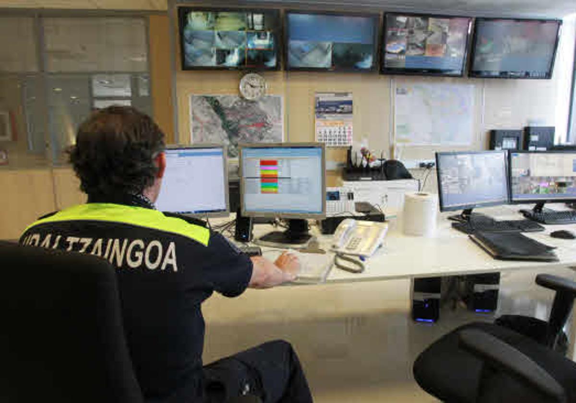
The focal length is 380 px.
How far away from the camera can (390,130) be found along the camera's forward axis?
14.2 feet

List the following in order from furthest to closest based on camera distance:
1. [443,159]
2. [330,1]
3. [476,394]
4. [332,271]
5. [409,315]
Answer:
[330,1]
[409,315]
[443,159]
[332,271]
[476,394]

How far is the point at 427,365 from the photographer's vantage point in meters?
1.25

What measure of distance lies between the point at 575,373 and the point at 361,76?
354 centimetres

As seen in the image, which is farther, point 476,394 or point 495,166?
point 495,166

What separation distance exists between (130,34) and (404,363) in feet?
13.6

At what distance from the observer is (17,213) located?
164 inches

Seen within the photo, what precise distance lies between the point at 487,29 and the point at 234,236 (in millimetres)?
3764

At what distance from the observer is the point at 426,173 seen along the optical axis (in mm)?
4500

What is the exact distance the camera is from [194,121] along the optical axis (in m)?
4.00

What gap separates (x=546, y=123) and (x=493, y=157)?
3.20m

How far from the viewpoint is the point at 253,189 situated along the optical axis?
6.19 ft

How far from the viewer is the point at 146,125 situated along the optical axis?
3.23ft

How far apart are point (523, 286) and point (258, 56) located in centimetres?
312

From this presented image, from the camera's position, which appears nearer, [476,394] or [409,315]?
[476,394]

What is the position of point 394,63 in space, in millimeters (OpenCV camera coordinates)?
(1125, -1460, 3990)

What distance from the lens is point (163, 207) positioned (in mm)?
1854

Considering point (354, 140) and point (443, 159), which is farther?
point (354, 140)

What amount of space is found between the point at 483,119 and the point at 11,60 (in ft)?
17.4

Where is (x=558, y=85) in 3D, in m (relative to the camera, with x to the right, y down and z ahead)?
(3.23, -1.39, 4.50)

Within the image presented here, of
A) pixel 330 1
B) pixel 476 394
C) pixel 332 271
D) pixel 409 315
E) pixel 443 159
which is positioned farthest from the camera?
pixel 330 1

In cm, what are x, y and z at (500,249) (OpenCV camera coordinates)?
(94, 21, 166)

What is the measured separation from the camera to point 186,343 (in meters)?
0.86
